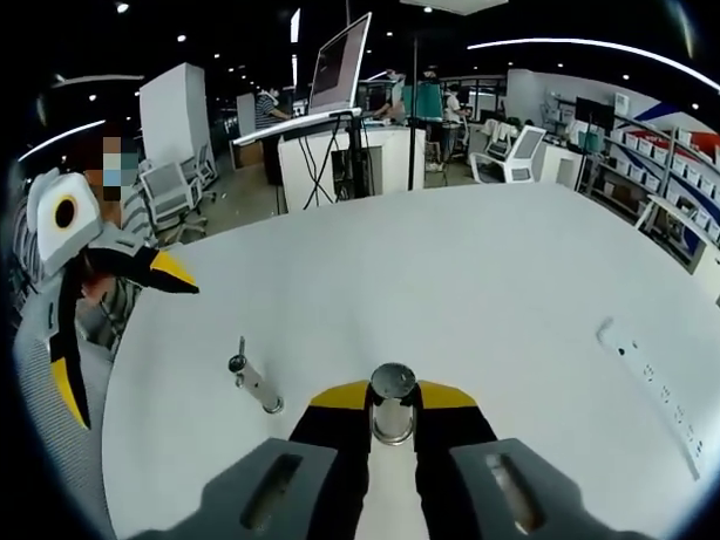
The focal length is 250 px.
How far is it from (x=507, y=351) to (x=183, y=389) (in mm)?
306

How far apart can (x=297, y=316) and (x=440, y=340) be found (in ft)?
0.47

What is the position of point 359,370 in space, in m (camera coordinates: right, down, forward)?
(-0.001, 0.082, 0.192)

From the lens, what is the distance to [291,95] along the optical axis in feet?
12.20

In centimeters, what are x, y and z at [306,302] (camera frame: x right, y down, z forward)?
(-5.7, 3.5, 26.1)

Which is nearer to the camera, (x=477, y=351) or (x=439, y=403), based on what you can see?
(x=439, y=403)

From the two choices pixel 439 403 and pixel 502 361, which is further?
pixel 502 361

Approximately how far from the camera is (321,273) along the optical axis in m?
0.30

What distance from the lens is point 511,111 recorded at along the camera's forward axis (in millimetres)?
4092

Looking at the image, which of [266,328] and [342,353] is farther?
[266,328]

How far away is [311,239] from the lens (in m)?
0.37

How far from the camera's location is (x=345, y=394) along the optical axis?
98 millimetres

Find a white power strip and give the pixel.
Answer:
(647, 373)

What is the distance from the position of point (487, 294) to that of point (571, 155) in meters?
3.80

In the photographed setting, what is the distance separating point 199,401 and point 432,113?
5.773 ft

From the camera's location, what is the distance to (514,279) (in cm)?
26.5

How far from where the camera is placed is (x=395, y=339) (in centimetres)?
21.5

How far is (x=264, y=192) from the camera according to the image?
3108 millimetres
